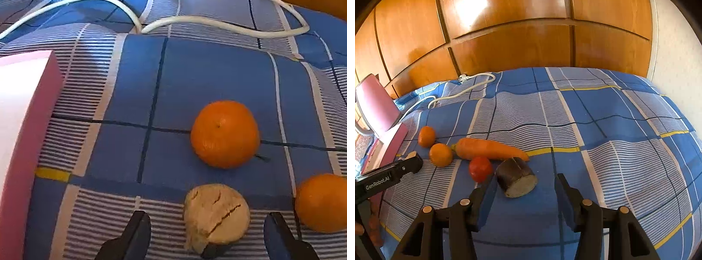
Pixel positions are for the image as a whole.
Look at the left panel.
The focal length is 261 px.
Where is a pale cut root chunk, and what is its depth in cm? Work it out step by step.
Position in the image: (216, 220)
Opposite edges: (183, 220), (250, 214)
Span in pixels = sqrt((250 - 183)^2 + (220 - 214)^2) = 67 px
Physical span: about 3.1 cm
Distance from the camera = focal length * physical span / span in pixels = 261 * 3.1 / 67 = 12.1 cm
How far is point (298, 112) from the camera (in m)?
0.198
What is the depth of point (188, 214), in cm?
11.6
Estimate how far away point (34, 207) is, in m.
0.119
